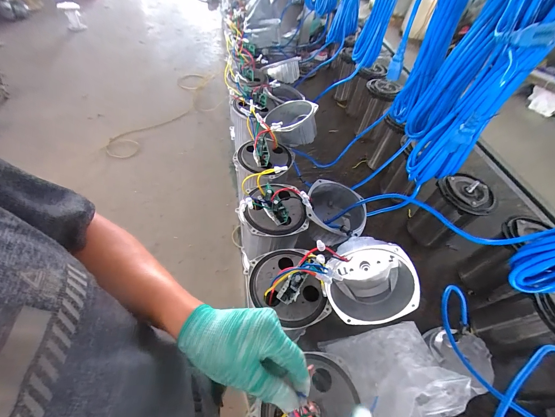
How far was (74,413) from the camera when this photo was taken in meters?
0.173

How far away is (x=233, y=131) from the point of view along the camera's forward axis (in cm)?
103.9

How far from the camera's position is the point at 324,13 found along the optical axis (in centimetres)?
123.0

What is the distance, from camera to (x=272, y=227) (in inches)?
19.42

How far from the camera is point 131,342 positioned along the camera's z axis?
0.843 feet

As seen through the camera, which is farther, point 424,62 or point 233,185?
point 233,185

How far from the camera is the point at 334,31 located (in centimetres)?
91.3

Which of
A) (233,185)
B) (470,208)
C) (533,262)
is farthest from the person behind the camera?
(233,185)

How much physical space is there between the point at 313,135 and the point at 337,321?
0.566 metres

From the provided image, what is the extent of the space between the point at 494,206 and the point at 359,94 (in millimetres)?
765

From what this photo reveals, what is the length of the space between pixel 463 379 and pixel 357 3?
3.564 feet

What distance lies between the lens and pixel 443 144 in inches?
18.58

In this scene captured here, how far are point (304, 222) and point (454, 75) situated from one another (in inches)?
15.21

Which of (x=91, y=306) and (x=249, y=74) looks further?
(x=249, y=74)

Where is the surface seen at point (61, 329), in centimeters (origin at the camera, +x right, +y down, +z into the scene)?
(-15.2, 8.5, 17.9)

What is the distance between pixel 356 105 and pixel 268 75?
51.1cm

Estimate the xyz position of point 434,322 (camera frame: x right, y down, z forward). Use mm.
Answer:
(421, 305, 687)

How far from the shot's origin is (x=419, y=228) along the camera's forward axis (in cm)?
79.7

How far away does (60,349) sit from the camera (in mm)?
174

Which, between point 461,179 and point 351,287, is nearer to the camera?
point 351,287

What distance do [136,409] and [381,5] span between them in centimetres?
88.5

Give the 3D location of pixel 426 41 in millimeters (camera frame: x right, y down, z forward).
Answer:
(299, -335, 512)

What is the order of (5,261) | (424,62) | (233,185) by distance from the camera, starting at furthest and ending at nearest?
(233,185) > (424,62) > (5,261)
